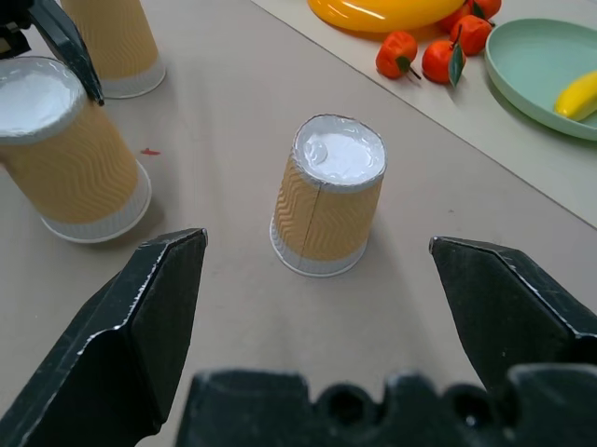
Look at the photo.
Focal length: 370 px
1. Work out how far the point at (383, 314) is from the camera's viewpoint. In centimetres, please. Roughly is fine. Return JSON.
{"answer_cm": 24}
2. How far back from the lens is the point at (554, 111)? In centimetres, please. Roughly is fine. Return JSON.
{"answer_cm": 36}
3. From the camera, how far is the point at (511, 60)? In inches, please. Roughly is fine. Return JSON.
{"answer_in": 16}
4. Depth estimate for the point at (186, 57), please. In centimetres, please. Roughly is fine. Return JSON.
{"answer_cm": 37}
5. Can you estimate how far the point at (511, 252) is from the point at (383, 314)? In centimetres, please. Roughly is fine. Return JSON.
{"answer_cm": 17}
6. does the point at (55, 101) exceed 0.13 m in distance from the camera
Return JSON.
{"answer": true}
